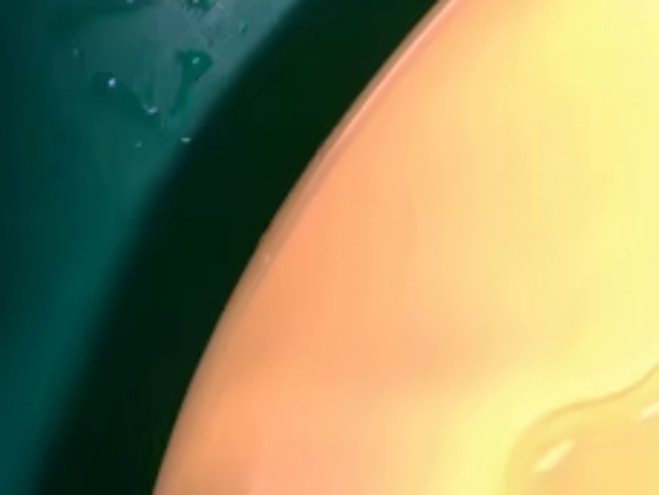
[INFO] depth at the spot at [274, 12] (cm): 8.7
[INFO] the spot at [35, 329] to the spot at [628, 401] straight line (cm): 6.4
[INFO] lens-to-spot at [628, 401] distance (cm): 10.8
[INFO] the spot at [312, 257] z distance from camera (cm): 9.3
